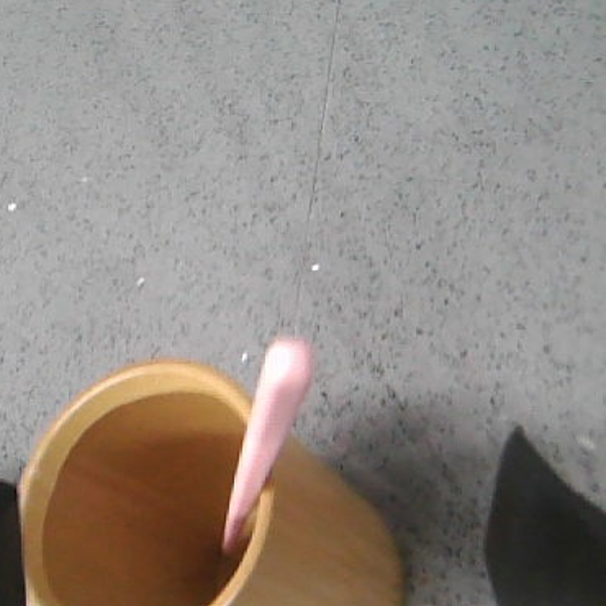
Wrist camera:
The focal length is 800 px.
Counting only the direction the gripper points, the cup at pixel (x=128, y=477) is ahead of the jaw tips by 13.0 cm.
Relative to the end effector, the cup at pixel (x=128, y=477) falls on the left.
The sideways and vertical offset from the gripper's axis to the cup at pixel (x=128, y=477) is 3.9 cm to the left and 7.4 cm down.
